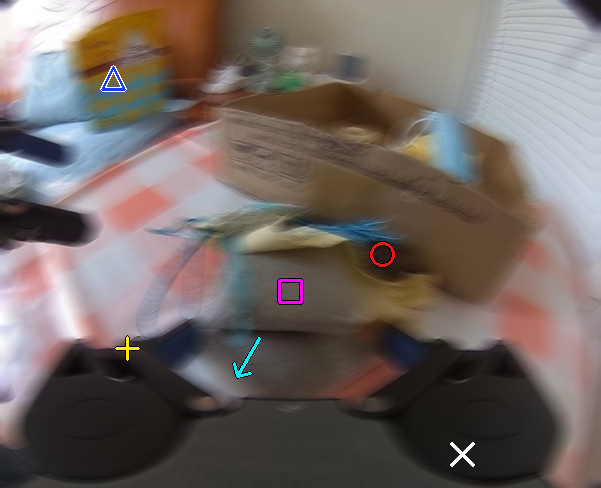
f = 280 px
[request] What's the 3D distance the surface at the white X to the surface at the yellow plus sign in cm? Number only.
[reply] 9.4
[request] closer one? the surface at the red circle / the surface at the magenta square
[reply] surface at the magenta square
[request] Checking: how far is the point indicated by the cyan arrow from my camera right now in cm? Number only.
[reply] 13.3
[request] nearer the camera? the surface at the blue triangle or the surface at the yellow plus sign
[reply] surface at the yellow plus sign
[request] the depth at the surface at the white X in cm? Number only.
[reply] 3.6
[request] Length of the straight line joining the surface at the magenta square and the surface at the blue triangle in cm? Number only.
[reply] 74.5
